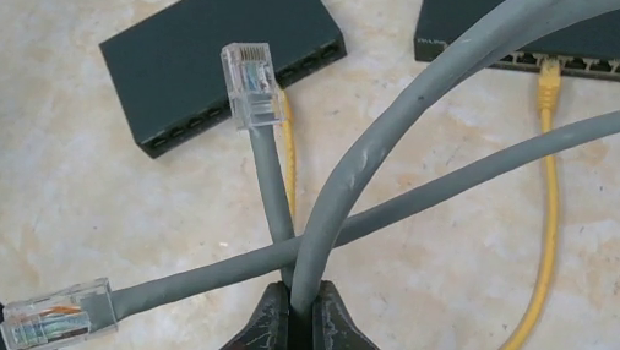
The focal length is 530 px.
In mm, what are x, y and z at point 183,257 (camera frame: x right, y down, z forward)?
(-83, 55, 346)

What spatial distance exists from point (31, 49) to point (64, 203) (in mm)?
157

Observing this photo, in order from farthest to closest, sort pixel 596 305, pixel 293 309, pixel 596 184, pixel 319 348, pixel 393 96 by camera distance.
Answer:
pixel 393 96 > pixel 596 184 > pixel 596 305 > pixel 293 309 > pixel 319 348

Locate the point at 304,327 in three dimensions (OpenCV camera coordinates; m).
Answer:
(-0.001, 0.036, 0.121)

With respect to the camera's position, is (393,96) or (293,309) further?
(393,96)

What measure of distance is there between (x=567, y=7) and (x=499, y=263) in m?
0.218

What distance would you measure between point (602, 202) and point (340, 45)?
0.195m

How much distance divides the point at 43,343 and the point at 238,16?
1.029ft

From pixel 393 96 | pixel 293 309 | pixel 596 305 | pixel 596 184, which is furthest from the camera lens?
pixel 393 96

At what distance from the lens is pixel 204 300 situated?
1.084ft

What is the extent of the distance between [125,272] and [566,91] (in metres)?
0.310

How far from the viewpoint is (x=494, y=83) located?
13.81 inches

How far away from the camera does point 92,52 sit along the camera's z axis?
1.447 feet

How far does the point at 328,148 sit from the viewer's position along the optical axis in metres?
0.357

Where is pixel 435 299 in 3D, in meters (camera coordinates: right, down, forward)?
(0.073, 0.072, 0.300)

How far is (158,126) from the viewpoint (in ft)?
1.193

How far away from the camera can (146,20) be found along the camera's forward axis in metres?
0.407

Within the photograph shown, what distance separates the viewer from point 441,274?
0.306 m

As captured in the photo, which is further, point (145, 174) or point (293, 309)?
point (145, 174)

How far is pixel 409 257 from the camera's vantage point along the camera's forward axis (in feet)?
1.030

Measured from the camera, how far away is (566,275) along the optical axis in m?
0.290

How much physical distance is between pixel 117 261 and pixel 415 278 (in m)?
0.199

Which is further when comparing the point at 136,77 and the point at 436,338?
the point at 136,77
